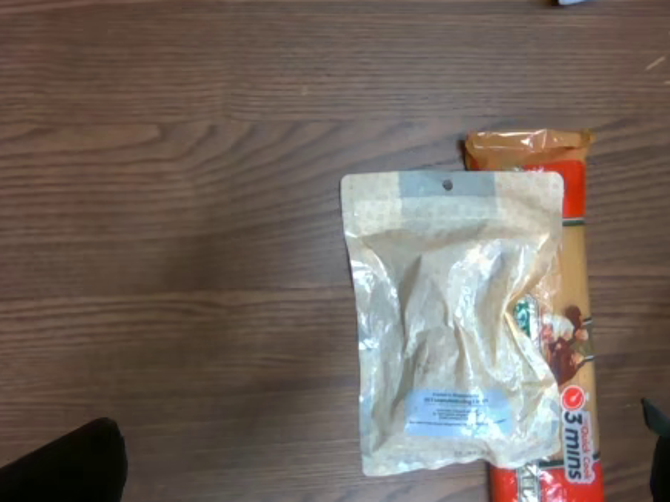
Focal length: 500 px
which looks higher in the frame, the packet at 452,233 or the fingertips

The packet at 452,233.

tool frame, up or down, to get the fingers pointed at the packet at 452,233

down

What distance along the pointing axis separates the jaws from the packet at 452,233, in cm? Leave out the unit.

27.7

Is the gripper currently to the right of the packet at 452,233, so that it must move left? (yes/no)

No.

